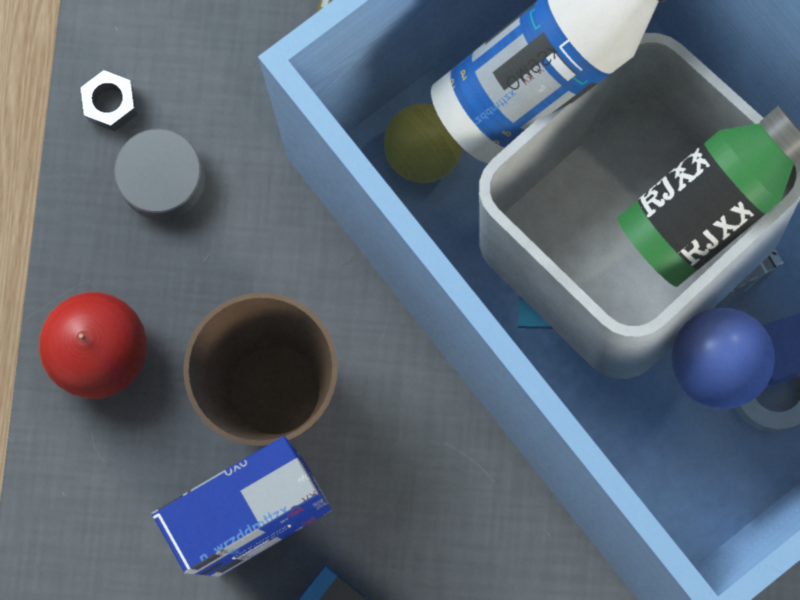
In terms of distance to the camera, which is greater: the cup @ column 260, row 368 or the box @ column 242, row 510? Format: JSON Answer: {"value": "cup"}
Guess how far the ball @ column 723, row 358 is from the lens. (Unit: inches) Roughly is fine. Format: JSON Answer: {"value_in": 37}
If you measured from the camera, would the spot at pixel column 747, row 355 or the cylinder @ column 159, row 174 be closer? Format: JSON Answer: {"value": "spot at pixel column 747, row 355"}
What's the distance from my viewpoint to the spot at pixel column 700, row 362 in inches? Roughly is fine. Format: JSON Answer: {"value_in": 38}
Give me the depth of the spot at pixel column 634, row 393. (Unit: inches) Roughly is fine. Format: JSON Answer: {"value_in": 44}
